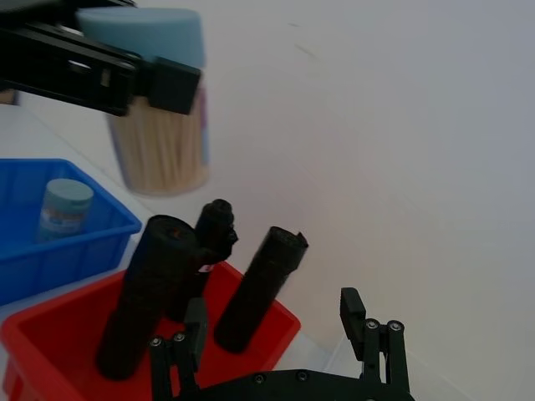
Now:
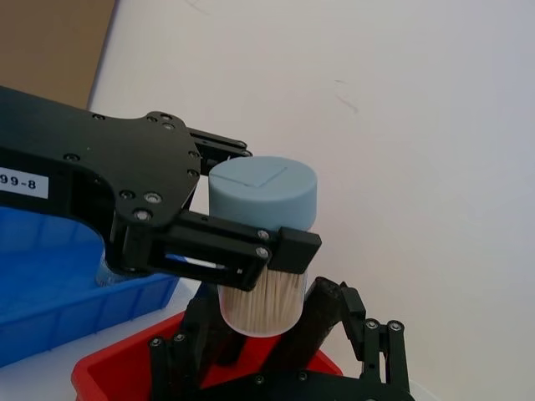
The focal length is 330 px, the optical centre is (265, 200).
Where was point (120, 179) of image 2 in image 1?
moved
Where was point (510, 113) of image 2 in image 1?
[463, 56]
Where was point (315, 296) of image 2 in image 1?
[269, 246]
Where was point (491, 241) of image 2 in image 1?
[442, 187]
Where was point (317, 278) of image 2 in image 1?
[271, 228]
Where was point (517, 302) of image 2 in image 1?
[463, 244]
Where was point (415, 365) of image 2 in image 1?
[369, 311]
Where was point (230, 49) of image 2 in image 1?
out of view
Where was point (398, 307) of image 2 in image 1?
[354, 256]
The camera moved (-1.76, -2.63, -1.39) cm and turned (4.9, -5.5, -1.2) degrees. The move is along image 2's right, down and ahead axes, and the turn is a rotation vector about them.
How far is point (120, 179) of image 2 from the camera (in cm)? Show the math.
Same point in image 1: it moved, so can't triangulate
Depth ≈ 13.0 cm
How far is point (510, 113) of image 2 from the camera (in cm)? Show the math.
Same point in image 1: (463, 56)
Lens distortion: small
With the camera's turn undone = (463, 56) rotated by (-4.9, 5.5, 1.2) degrees = (504, 85)
Shift in y = 85 - 113 = -28 px
Pixels from centre = 85 - 200 = -115 px
Depth = (focal length · move down - pixels from centre · move ahead) / shift = (330 · (-2.63) - (-115) · (-1.39)) / (-28) = (-867.9 - 159.85) / (-28) = -1027.75 / (-28) = 36.7 cm
